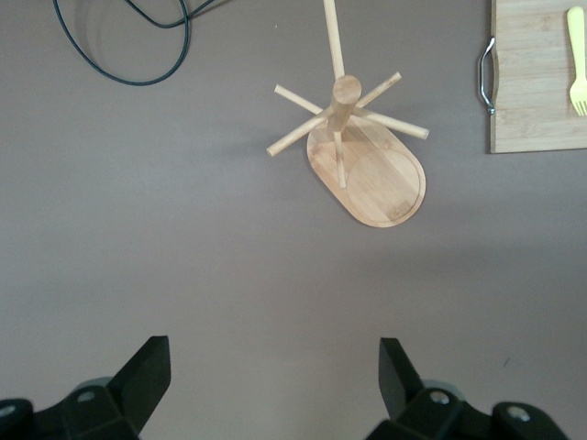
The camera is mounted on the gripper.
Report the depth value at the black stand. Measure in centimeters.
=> Black stand not found.
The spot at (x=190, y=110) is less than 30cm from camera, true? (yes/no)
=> No.
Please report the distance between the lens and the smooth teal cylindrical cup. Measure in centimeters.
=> Not in the image.
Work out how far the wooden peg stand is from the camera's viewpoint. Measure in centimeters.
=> 58
